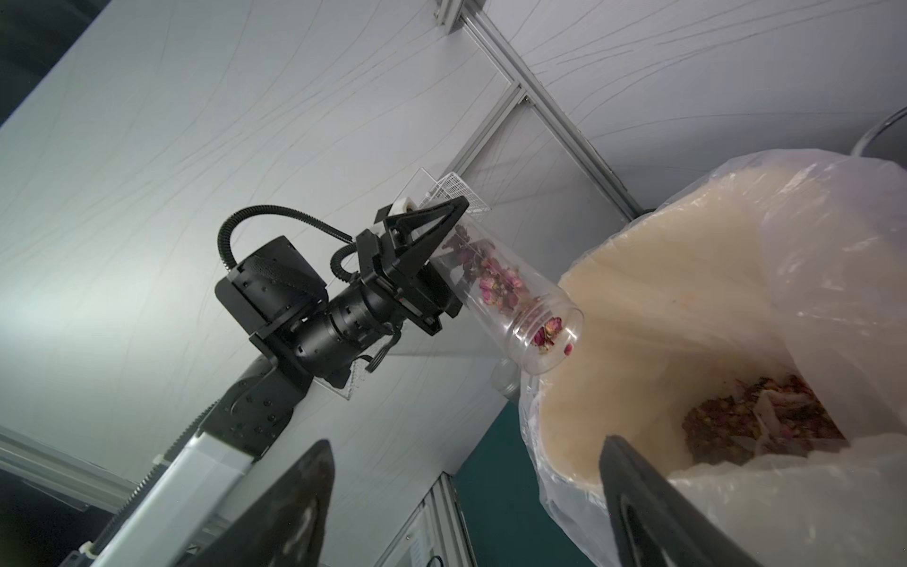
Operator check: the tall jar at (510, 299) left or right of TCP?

right

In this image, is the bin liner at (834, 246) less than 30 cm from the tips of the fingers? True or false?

true

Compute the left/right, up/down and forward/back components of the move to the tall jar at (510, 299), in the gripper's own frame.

3.2 cm to the right, 3.2 cm down, 14.2 cm forward

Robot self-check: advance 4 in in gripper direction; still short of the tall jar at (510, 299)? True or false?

true

